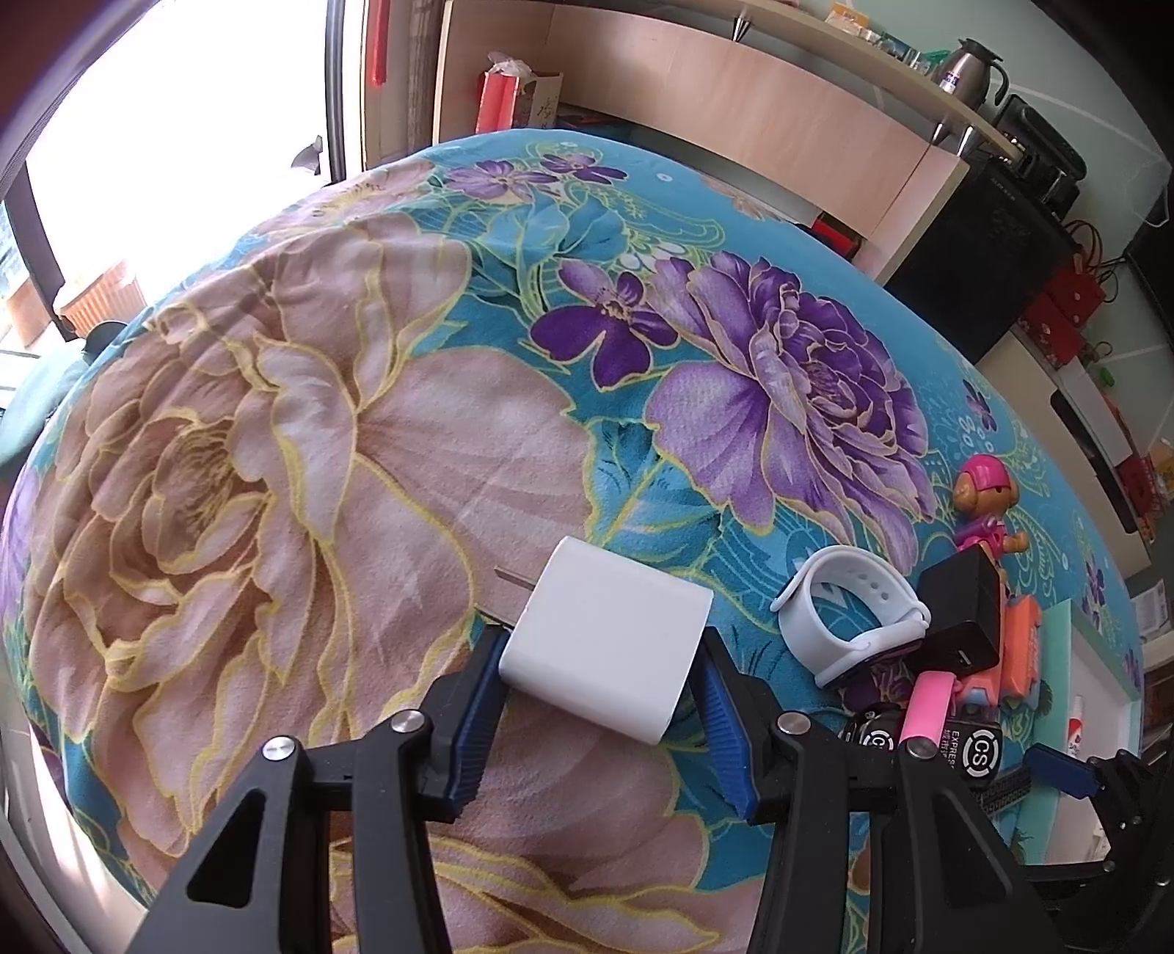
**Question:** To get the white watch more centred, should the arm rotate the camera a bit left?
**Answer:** no

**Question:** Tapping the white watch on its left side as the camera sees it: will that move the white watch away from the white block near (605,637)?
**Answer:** yes

